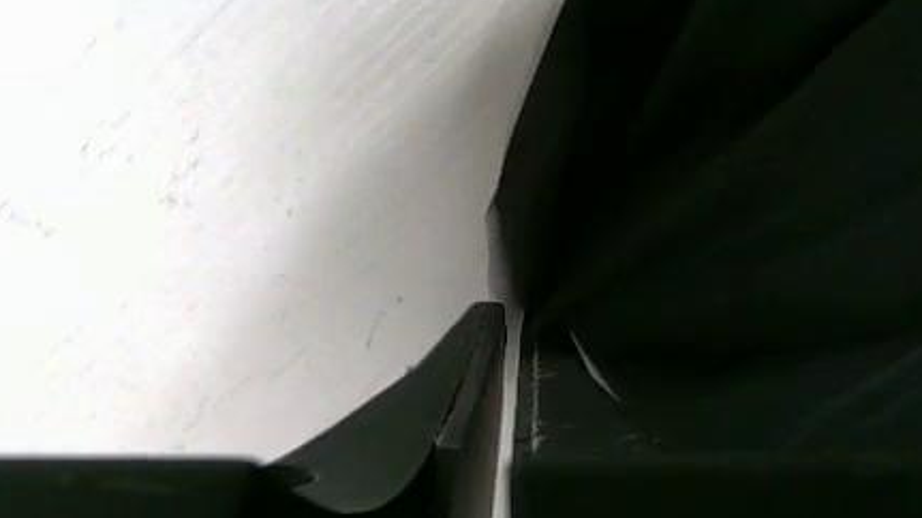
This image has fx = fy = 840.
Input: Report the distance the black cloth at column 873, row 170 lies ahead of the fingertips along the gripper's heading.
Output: 1.9 in.
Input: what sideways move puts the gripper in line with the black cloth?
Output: 3.1 in right.
